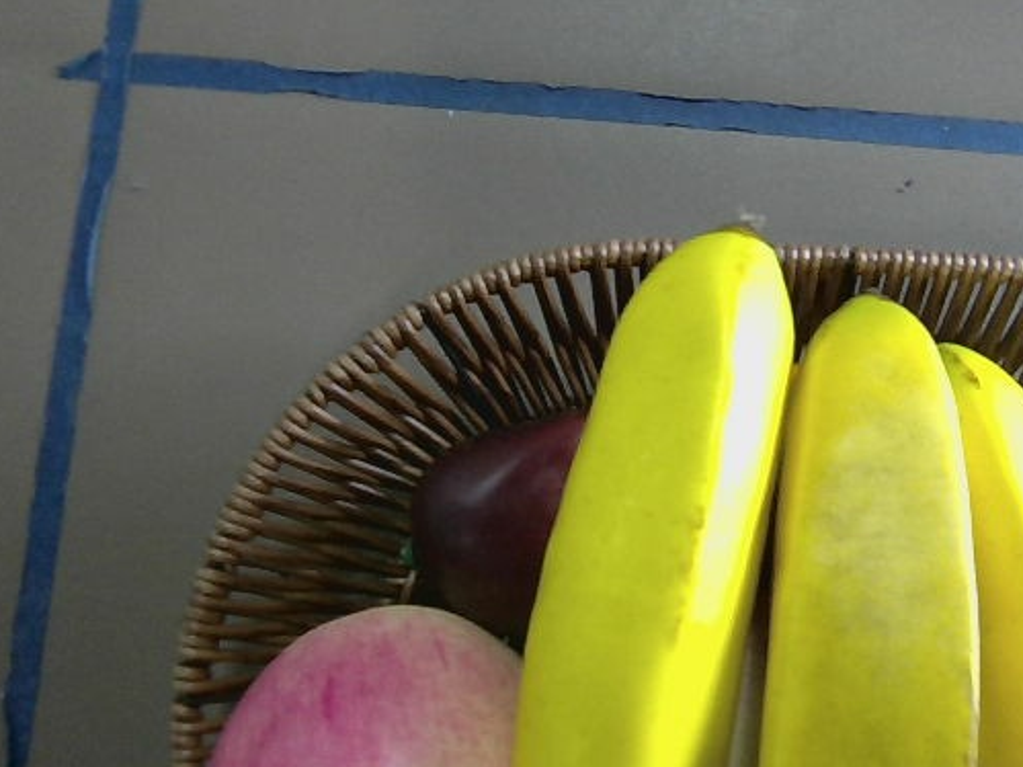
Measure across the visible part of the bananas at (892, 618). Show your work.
Real size ≈ 3.8 cm
Edge pixels: (771, 611), (979, 624)
Apparent size = sqrt((979 - 771)^2 + (624 - 611)^2) = 208 px
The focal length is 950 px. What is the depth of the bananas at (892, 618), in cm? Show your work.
Distance from the camera = focal length * real size / apparent size = 950 * 3.8 / 208 = 17.4 cm
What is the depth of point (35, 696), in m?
0.27
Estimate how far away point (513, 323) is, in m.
0.25
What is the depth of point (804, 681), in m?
0.17
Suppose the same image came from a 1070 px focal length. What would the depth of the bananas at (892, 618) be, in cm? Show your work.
Distance from the camera = focal length * real size / apparent size = 1070 * 3.8 / 208 = 19.5 cm
